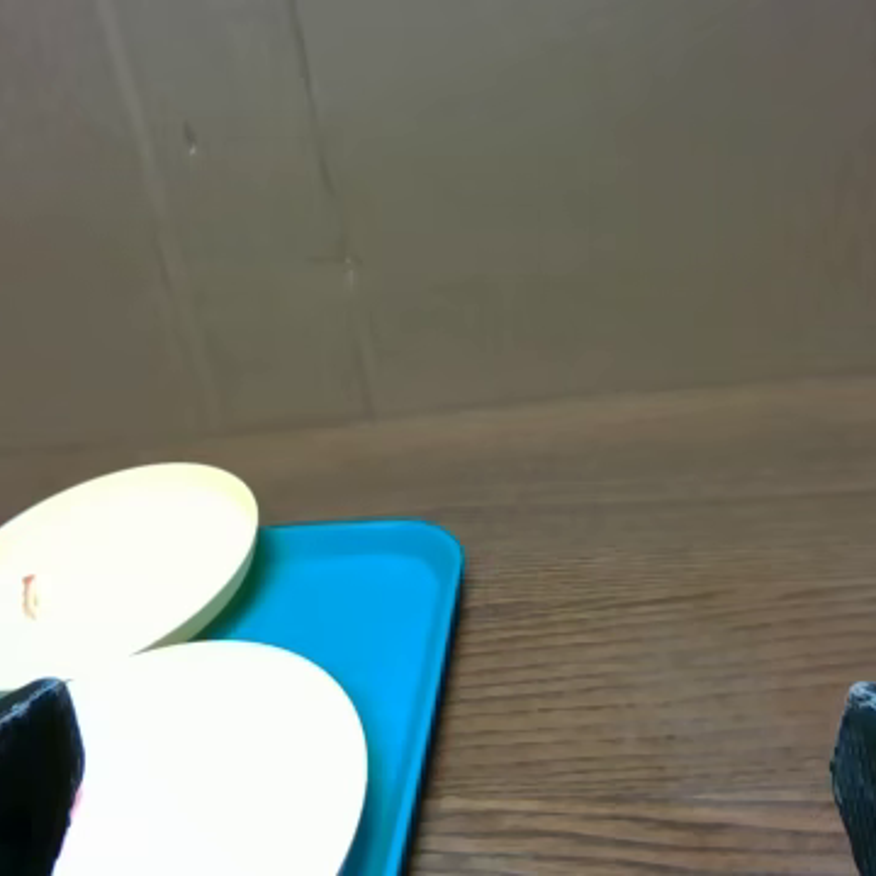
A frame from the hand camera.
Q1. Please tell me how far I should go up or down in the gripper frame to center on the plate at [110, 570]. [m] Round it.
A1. Down: 0.20 meters.

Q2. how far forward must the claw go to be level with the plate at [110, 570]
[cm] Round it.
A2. 32 centimeters.

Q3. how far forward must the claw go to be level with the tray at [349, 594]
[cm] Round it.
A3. 28 centimeters.

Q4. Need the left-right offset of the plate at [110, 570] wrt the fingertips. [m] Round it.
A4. Left: 0.21 meters.

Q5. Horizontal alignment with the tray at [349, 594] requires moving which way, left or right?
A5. Left.

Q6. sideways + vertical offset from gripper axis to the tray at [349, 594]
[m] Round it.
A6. Left: 0.06 meters, down: 0.19 meters.

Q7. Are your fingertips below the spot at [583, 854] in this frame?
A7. No.

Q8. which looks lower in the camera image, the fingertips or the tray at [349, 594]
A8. The fingertips.

